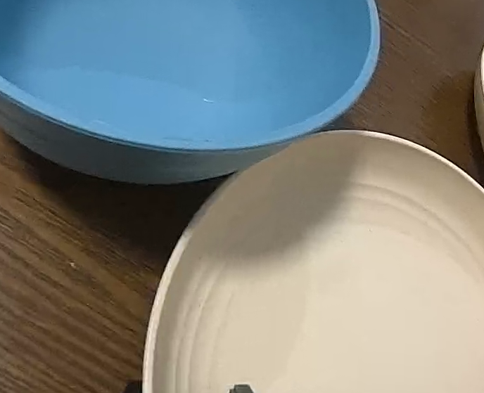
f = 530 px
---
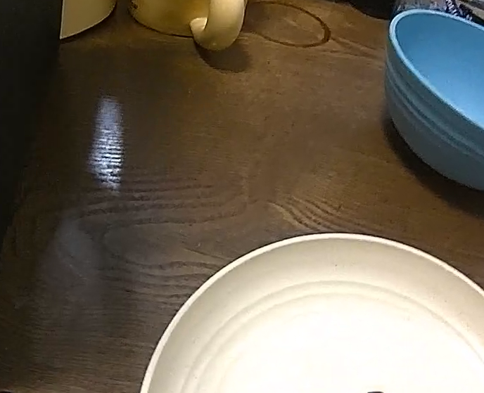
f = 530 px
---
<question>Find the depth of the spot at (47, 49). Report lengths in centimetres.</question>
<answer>29.8 cm</answer>
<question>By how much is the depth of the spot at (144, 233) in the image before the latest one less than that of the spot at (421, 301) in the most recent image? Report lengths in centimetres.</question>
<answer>5.9 cm</answer>
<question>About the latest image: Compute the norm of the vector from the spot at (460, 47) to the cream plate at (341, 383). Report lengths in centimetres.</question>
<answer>27.2 cm</answer>
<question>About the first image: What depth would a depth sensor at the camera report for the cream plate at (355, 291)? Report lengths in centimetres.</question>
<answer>20.0 cm</answer>
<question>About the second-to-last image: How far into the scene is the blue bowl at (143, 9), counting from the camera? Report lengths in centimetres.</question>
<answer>21.5 cm</answer>
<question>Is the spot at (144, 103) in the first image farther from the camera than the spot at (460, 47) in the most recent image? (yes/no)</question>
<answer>No</answer>
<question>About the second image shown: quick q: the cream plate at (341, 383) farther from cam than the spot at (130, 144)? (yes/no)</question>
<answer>No</answer>
